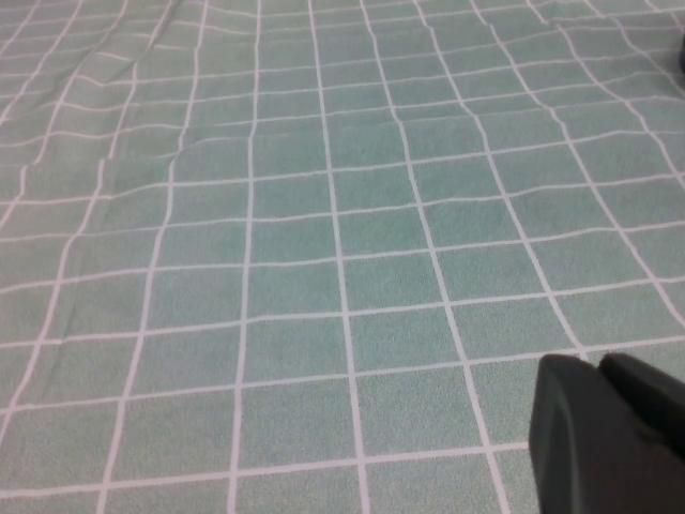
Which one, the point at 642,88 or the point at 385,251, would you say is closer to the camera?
the point at 385,251

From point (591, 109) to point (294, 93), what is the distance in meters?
0.196

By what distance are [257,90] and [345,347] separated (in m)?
0.255

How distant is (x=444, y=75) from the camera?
45.9cm

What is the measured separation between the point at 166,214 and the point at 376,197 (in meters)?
0.117

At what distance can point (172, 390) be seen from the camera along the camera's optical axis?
267 millimetres

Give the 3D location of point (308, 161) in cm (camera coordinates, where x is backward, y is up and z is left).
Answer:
(-39.0, 6.3, 1.8)

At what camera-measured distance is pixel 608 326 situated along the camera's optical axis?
27.7 centimetres

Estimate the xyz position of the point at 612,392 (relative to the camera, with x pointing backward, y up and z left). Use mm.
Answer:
(-91, -18, -38)

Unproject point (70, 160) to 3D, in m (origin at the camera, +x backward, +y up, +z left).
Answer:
(-0.412, 0.067, 0.169)

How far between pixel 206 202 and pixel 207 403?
14.0cm

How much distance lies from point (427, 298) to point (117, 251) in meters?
0.164

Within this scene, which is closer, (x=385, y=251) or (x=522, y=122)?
(x=385, y=251)

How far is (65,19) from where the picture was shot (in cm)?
61.0

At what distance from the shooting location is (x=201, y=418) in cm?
25.6

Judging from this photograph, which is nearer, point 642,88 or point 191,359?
point 191,359

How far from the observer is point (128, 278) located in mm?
321

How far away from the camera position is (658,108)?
40.1cm

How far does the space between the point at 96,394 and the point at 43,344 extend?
44 mm

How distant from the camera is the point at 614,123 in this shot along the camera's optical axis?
39.2 cm

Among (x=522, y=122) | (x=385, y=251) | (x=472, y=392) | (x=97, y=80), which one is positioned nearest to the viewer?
(x=472, y=392)

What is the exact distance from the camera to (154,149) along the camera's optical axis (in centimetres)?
41.4

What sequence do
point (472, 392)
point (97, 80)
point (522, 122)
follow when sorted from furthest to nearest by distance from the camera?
1. point (97, 80)
2. point (522, 122)
3. point (472, 392)
